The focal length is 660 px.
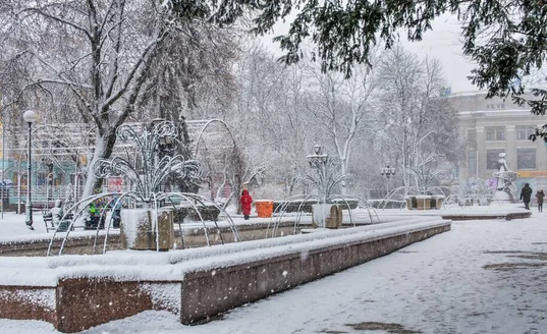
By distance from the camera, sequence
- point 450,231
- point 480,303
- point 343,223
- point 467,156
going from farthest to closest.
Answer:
point 467,156, point 450,231, point 343,223, point 480,303

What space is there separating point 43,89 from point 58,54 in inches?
109

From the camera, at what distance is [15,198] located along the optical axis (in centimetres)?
4607

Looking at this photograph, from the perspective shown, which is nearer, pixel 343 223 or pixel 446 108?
pixel 343 223

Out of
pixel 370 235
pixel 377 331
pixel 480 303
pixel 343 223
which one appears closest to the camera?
pixel 377 331

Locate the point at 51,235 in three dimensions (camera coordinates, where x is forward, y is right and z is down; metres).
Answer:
(10.49, -3.56, 1.10)

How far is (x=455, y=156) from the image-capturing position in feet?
210

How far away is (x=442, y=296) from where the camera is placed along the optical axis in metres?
8.58

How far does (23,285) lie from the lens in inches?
243

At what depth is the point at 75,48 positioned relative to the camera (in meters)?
22.1

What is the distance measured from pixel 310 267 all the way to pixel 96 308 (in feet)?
14.2

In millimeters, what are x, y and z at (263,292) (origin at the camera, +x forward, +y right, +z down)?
(8500, -132, 1632)

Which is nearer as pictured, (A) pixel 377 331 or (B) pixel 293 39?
(A) pixel 377 331

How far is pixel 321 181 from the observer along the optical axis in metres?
14.1

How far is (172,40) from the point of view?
19.9m

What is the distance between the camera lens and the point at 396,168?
62791 millimetres

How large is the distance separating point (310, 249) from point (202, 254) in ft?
9.41

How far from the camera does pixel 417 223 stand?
18.0 m

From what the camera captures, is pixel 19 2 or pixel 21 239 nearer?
pixel 21 239

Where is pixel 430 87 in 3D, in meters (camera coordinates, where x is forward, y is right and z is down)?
(52.07, 12.44, -6.34)

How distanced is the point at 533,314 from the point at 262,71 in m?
40.3

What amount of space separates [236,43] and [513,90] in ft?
42.1

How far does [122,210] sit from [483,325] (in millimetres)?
4366
